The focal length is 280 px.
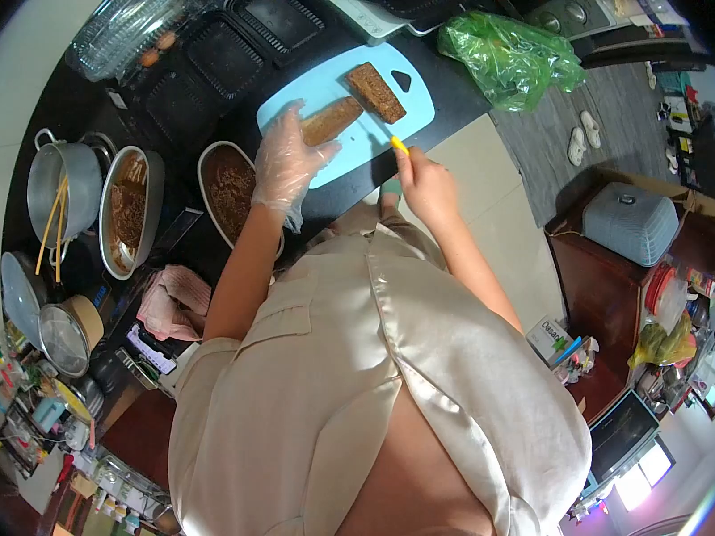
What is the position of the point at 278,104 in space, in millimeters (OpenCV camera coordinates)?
(-132, -279, 393)

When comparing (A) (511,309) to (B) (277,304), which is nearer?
(B) (277,304)

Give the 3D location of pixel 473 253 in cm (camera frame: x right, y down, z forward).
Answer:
(16.5, -2.2, 36.6)

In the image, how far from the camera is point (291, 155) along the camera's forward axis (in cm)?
33.6

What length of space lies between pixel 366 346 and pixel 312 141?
312 mm

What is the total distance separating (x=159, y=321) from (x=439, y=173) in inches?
22.41

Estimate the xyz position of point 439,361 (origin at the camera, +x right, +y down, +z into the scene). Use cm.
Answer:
(6.5, 7.3, 20.2)

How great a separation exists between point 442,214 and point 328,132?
0.21m

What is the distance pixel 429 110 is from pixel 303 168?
0.26 metres

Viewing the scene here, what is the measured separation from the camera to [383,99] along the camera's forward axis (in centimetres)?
37.1

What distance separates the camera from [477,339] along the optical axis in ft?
0.66

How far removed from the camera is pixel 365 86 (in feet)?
1.17

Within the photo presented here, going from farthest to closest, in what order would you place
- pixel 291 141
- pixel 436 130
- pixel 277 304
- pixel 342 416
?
pixel 436 130 > pixel 291 141 > pixel 277 304 > pixel 342 416

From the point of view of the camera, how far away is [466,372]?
0.19m

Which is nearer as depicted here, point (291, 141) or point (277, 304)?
point (277, 304)

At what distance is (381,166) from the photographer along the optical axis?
456 mm

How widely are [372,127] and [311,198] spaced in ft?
0.53

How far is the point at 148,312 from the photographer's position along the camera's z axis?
440 mm

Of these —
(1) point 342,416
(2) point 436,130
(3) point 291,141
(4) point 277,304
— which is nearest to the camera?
(1) point 342,416

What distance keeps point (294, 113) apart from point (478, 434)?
1.378 ft

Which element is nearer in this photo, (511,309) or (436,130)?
(511,309)

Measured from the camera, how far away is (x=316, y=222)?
483 millimetres

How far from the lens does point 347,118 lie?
38.5 centimetres
